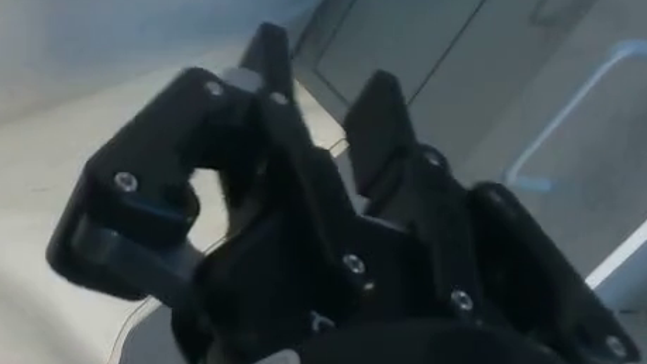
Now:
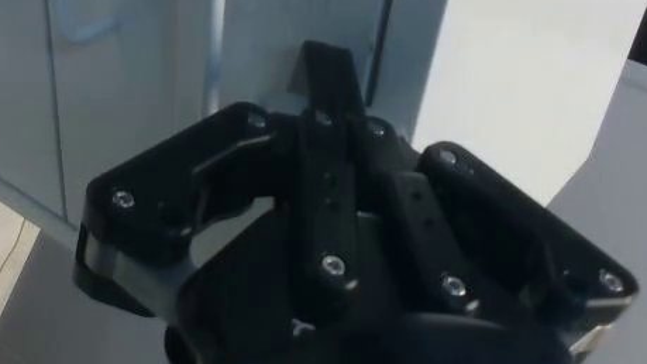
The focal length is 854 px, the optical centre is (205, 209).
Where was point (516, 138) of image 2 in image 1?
out of view
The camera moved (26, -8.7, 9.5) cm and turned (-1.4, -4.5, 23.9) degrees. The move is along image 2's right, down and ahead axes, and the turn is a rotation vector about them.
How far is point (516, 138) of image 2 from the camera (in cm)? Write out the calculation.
Match in image 1: out of view, so can't triangulate
Estimated depth ≈ 33.7 cm
